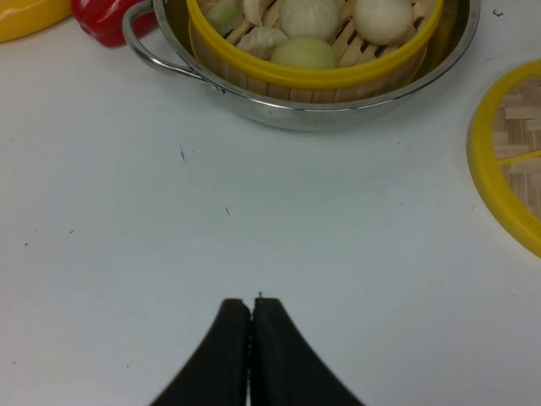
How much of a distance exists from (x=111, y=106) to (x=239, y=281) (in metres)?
0.201

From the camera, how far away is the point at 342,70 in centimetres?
38.6

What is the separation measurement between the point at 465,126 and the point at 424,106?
1.54 inches

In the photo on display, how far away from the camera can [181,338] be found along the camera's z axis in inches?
13.98

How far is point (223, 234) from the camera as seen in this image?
396mm

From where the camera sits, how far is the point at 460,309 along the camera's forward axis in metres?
0.381

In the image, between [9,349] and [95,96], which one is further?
[95,96]

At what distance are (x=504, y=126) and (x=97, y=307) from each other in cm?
36.2

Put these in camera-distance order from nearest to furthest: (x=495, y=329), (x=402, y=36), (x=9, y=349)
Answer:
(x=9, y=349)
(x=495, y=329)
(x=402, y=36)

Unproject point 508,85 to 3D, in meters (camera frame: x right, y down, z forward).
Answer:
(0.211, -0.104, 0.470)

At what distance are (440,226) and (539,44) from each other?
24.0 centimetres

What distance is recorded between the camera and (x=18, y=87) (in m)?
0.454

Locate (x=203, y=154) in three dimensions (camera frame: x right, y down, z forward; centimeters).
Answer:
(-5.7, -4.2, 43.1)

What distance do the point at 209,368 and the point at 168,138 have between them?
37.2 centimetres

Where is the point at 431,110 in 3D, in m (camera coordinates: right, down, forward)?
(0.144, -0.083, 0.469)

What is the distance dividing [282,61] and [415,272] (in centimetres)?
19.0

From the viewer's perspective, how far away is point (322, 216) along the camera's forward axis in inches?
16.13

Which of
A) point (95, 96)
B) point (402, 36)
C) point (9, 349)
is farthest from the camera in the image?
point (95, 96)

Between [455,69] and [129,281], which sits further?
[455,69]

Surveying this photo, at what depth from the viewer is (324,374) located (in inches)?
3.29

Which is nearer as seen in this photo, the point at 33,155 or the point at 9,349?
the point at 9,349

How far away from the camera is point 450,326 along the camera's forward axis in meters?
0.374

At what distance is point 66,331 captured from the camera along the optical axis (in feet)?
1.153
